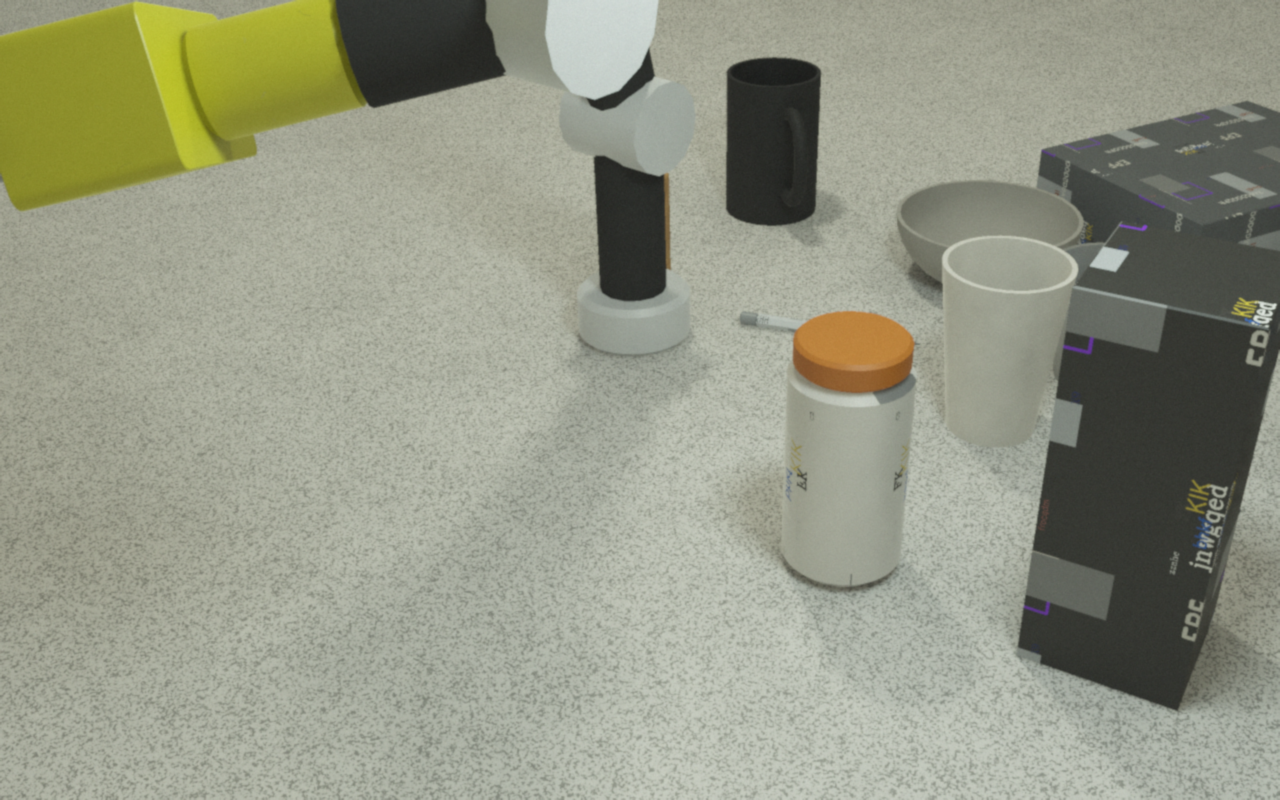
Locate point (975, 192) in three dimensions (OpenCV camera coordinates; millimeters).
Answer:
(253, -156, 1027)

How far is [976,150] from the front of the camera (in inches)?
47.52

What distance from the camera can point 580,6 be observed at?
47.0cm

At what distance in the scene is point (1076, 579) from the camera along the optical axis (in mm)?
613

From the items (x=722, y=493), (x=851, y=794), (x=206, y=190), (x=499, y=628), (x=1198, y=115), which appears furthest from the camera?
(x=206, y=190)

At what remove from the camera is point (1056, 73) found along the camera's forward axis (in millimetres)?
1379

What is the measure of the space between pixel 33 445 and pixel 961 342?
1.844ft

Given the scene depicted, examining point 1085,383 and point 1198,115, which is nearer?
point 1085,383

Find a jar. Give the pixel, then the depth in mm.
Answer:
(847,447), 648 mm

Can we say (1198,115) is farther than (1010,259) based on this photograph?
Yes

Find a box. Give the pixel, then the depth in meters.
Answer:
(1177, 176), 0.984 meters

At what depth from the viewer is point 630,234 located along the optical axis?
0.877m

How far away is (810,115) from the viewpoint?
3.435 feet

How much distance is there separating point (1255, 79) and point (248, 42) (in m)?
1.158

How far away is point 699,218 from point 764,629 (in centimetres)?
49.8

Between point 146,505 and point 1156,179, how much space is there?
2.355 feet

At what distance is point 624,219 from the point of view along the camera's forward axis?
2.860ft

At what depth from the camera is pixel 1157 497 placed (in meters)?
0.572

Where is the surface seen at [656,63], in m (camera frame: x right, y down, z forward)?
(0.017, -0.356, 1.444)
